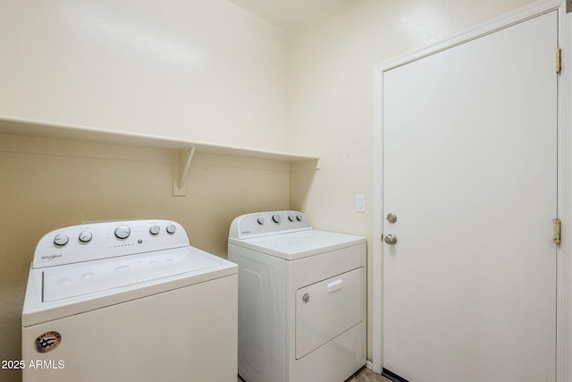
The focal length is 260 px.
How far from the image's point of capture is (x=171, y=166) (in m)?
1.71

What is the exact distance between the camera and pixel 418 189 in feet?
5.09

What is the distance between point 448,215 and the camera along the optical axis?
1.44m

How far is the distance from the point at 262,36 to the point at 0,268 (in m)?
2.24

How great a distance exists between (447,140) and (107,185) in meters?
1.91

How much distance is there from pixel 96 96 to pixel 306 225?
161 centimetres

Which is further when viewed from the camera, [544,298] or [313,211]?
[313,211]

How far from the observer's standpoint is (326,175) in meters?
2.07

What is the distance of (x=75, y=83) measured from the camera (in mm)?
1388

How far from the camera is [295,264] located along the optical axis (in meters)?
1.34

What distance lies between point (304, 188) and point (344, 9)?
1.39m

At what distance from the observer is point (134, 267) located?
3.71 ft

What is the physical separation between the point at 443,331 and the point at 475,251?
0.48 meters

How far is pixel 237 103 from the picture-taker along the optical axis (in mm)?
2049

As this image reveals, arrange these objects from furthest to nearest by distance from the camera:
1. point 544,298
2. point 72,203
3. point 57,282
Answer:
1. point 72,203
2. point 544,298
3. point 57,282

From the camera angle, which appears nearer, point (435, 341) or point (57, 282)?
point (57, 282)

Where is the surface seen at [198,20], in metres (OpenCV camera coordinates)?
(-0.61, -1.19, 1.83)

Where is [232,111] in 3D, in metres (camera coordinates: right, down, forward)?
(-0.41, -0.61, 2.02)

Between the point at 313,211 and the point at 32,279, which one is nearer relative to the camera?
the point at 32,279

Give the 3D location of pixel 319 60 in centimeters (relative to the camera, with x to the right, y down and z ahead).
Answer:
(27, -106, 213)

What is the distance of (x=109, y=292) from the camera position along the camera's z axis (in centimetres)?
85

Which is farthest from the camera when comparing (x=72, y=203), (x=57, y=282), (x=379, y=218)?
(x=379, y=218)

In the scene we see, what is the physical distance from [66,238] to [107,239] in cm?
15
